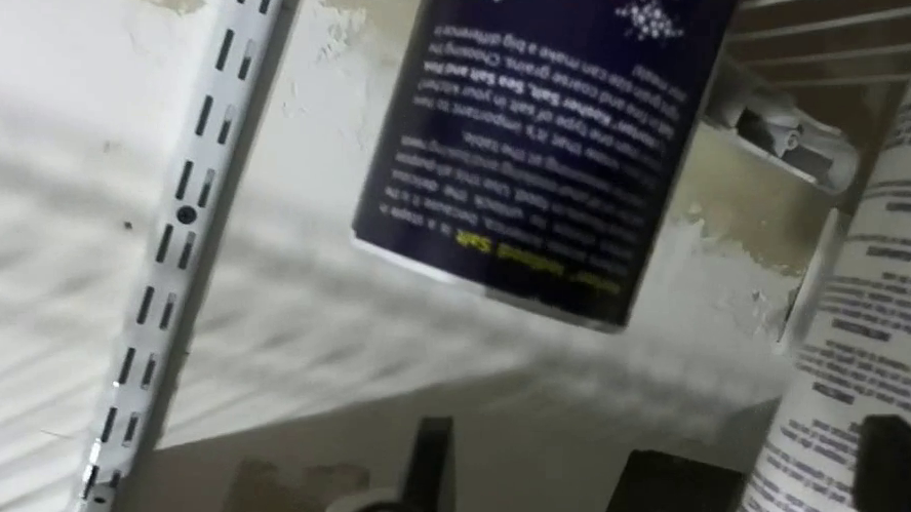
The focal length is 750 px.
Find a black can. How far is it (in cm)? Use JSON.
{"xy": [560, 58], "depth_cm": 17.4}
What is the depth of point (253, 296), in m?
0.40
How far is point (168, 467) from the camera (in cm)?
40.7
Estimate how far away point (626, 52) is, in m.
0.18
